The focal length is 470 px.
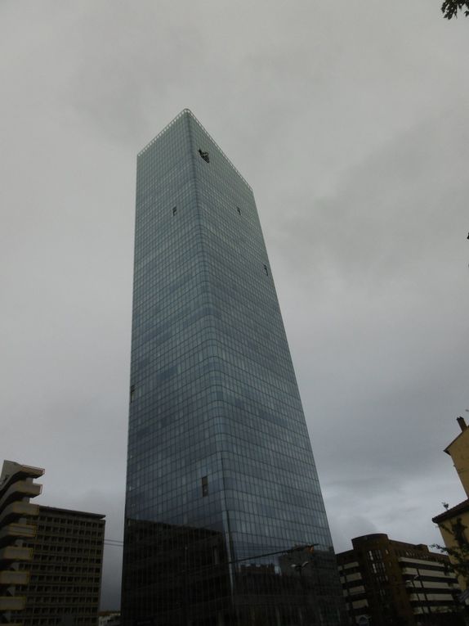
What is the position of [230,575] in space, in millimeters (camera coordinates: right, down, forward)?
(-622, 44334, 79312)

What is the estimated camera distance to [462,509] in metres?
52.3

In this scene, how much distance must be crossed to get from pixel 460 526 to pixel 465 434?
20.5m

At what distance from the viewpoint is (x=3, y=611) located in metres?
66.6

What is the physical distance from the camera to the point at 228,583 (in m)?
78.4

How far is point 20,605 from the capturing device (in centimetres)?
6644

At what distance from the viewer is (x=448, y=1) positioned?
15.9 m

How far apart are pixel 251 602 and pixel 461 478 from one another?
1663 inches

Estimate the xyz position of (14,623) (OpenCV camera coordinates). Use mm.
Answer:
(-31824, 44873, 67812)

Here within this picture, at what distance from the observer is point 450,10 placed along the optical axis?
16.1m

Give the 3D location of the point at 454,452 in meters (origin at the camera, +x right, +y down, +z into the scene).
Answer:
(28.03, 17.68, 59.72)

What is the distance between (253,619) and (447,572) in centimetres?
4875

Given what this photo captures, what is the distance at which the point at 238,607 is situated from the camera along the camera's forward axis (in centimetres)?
7606

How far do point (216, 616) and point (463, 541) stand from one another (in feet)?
170

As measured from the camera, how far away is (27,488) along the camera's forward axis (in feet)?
239

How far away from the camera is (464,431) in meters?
59.0
